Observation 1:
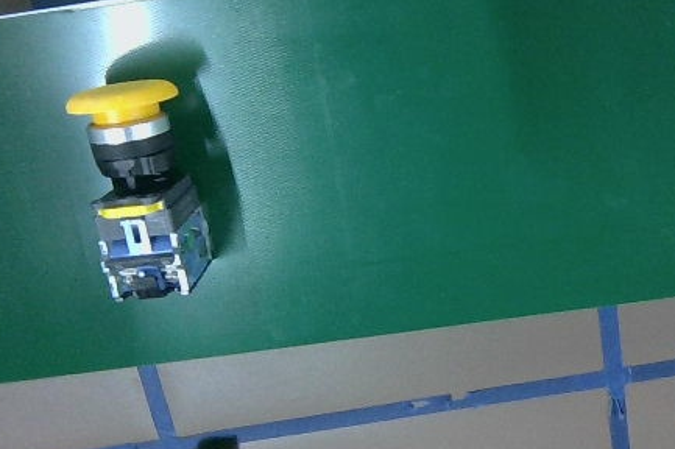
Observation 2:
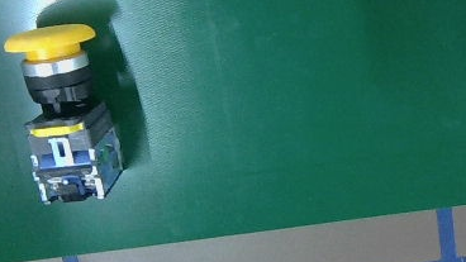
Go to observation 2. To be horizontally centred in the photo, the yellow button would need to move right.
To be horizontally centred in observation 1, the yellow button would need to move right.
